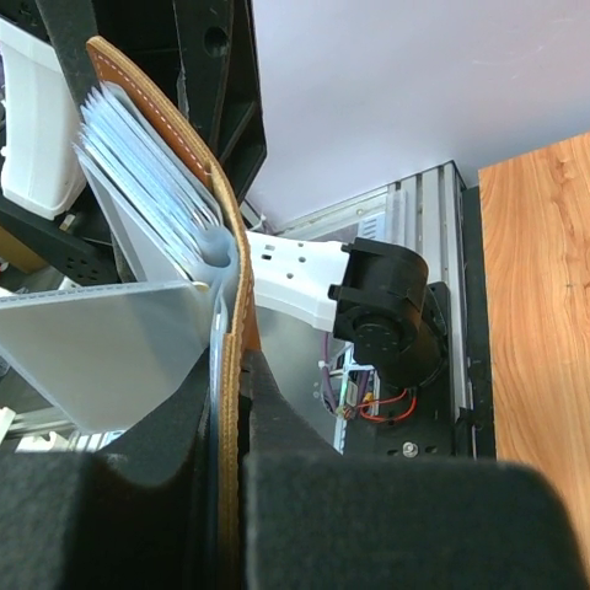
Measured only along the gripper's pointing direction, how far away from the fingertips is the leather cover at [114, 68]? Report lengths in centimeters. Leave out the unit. 5.0
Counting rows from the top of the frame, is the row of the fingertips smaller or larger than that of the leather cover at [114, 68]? larger
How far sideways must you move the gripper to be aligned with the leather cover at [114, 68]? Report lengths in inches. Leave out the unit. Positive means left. +1.2
